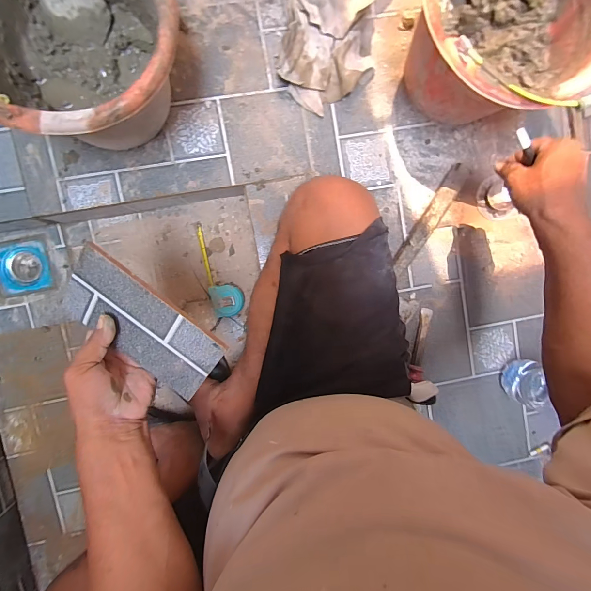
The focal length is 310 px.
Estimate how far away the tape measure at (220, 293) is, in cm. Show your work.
Edges: (199, 224), (232, 317)
Real size ≈ 20.4 cm
Apparent size = √((232 − 199)² + (317 − 224)²) = 99 px
Depth = focal length × real size / apparent size = 310 × 20.4 / 99 = 63.9 cm
